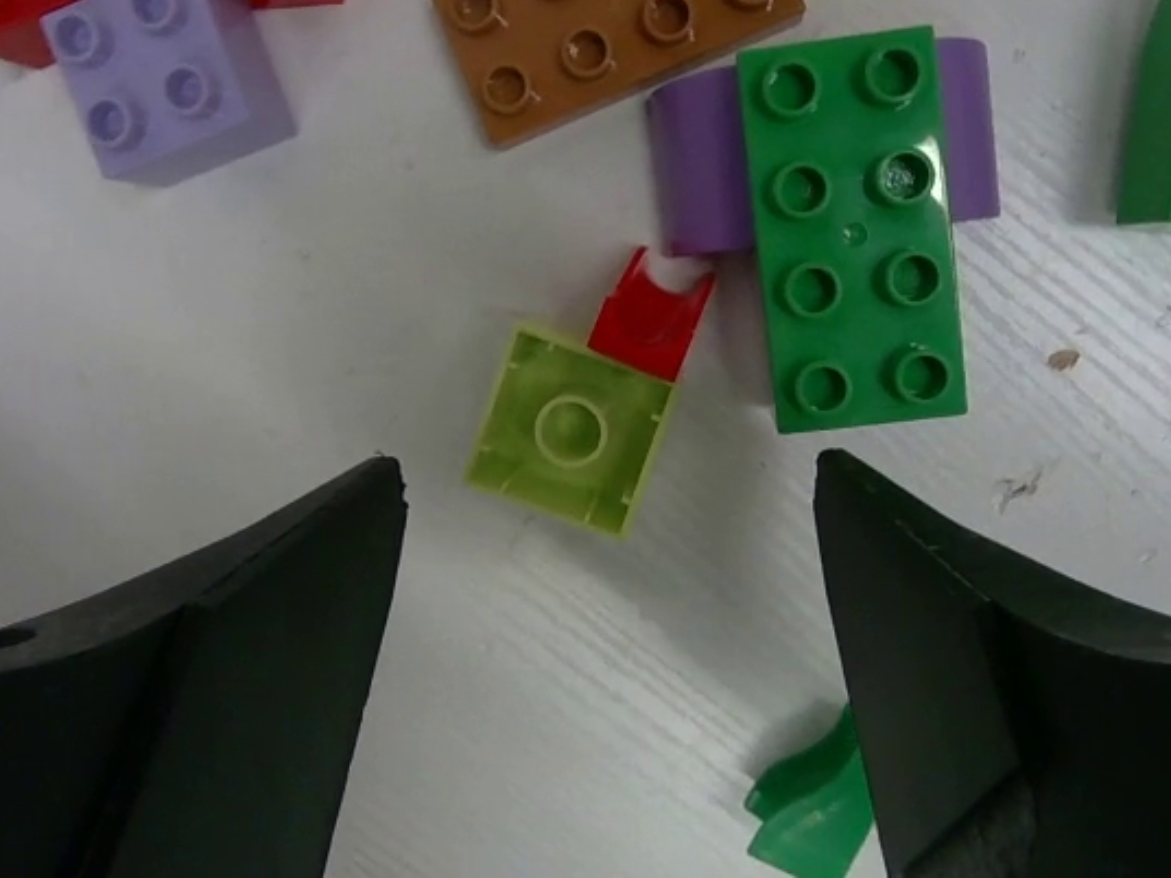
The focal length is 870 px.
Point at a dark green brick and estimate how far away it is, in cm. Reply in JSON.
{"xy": [853, 223], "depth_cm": 13.9}
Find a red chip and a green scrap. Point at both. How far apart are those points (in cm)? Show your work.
Red chip: at (654, 311), depth ≈ 15.5 cm
Green scrap: at (809, 802), depth ≈ 16.6 cm
Offset in the image plane ≈ 9.9 cm
Depth offset = 16.6 - 15.5 = 1.1 cm
Straight-line distance = √(offset in the image plane² + depth offset²) = √(9.9² + 1.1²) = 10.0 cm
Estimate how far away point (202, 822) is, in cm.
8.0
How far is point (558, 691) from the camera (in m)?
0.183
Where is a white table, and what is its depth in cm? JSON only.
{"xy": [263, 398], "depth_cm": 18.1}
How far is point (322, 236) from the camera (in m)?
0.176
